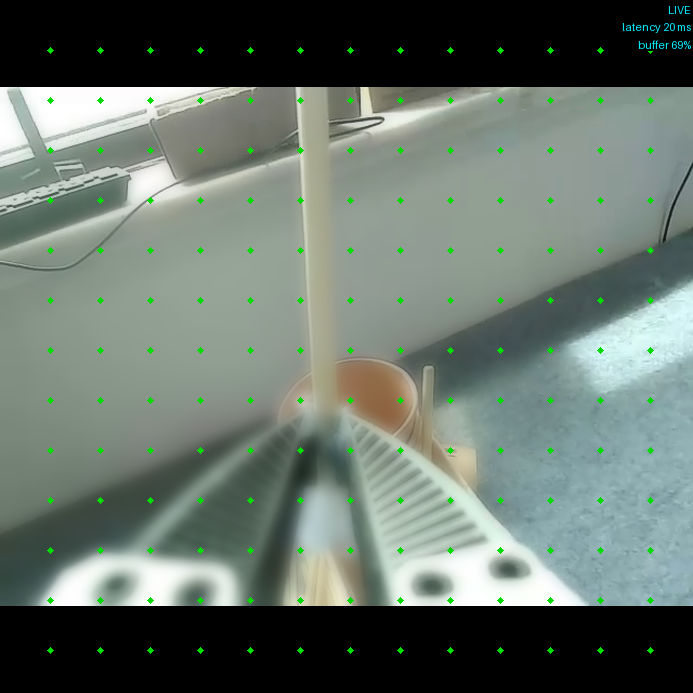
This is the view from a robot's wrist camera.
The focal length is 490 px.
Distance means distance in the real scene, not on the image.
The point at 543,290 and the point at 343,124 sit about 349 mm from each other.
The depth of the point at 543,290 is 641 mm.
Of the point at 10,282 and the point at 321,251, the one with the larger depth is the point at 10,282.
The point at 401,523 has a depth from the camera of 91 mm.
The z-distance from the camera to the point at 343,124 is 446 mm.
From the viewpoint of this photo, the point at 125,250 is 408 mm away.
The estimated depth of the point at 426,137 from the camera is 468 mm.
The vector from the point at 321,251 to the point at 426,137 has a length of 403 mm.
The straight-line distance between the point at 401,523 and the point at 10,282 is 407 mm.
